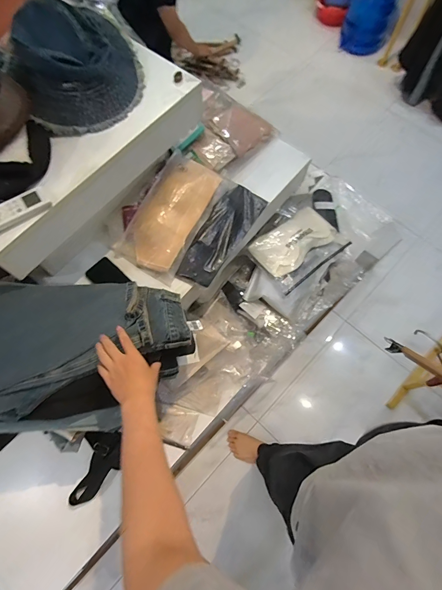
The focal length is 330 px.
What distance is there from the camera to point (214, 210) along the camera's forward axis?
3.037 feet

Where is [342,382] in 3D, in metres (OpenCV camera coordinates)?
(0.527, 0.381, 1.425)

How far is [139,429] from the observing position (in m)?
0.463

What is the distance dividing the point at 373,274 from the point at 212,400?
38.73 inches

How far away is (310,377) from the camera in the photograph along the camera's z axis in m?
1.438

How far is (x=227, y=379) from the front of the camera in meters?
1.066

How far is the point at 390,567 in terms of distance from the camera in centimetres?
17.4

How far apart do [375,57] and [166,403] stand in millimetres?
2261

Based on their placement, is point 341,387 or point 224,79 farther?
point 224,79

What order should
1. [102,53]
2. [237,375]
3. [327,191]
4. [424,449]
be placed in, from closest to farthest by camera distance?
1. [424,449]
2. [102,53]
3. [237,375]
4. [327,191]

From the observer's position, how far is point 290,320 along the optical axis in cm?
105.8

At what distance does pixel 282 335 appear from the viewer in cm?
104.9

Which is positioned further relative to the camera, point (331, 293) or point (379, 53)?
point (379, 53)

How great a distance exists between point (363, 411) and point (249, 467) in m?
0.528

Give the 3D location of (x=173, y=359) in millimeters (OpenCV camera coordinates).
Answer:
(-112, 154, 764)

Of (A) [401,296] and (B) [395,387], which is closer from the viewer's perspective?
(B) [395,387]

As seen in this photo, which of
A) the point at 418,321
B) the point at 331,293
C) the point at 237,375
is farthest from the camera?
the point at 418,321

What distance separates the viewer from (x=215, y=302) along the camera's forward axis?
1069 millimetres

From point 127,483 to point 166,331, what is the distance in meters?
0.327

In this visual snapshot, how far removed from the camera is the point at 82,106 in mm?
700

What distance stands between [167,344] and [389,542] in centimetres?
53.3

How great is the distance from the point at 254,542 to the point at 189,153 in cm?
140.6

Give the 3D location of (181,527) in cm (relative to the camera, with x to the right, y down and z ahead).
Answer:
(-4.3, 25.8, 35.2)
